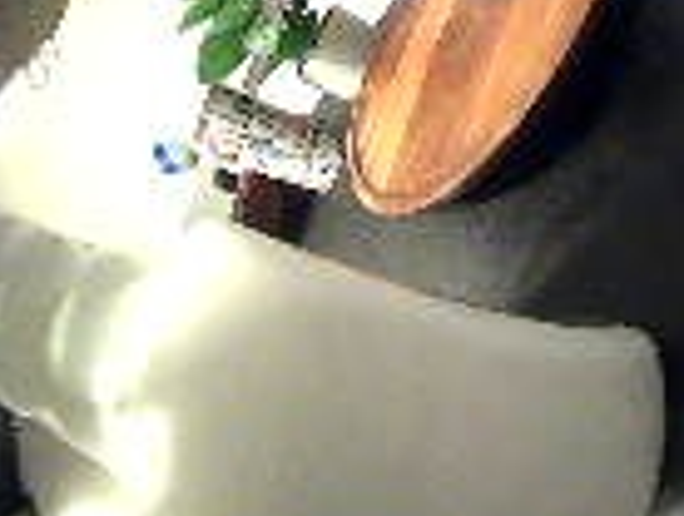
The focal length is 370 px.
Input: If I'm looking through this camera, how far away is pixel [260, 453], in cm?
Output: 4.1
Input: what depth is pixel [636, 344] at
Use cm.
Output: 6.0
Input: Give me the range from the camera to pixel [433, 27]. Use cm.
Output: 23.4
